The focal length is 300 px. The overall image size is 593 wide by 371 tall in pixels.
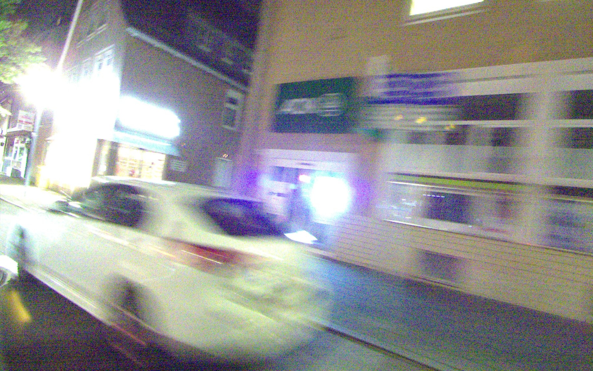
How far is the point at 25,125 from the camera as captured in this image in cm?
2131

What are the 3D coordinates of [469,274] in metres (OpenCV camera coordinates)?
(3.56, 1.60, 6.32)

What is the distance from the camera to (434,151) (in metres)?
7.07

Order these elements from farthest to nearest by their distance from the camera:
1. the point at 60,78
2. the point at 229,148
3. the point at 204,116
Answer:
the point at 60,78
the point at 229,148
the point at 204,116

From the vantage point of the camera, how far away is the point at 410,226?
703 cm

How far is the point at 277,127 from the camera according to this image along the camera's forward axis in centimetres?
918

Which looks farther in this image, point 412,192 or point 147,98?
point 147,98

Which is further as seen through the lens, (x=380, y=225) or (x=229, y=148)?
(x=229, y=148)

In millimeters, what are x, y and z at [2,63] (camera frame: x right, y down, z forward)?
(-13431, -5693, 13878)

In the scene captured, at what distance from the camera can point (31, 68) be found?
42.3 ft

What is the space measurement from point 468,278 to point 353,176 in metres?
3.40

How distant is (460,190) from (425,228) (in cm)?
107

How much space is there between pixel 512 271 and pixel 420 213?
2057mm

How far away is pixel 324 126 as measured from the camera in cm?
832

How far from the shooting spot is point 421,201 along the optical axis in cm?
713

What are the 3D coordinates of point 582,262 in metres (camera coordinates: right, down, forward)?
(5.07, 1.17, 5.43)

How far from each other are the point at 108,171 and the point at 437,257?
474 inches

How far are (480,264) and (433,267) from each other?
921 millimetres

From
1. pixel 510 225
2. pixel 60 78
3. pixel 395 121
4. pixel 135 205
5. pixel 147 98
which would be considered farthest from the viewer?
pixel 60 78

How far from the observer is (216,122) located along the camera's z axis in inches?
616

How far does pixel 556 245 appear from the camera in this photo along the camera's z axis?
5.76 meters

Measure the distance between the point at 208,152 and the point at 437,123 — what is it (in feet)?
43.5

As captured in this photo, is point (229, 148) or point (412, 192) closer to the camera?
point (412, 192)
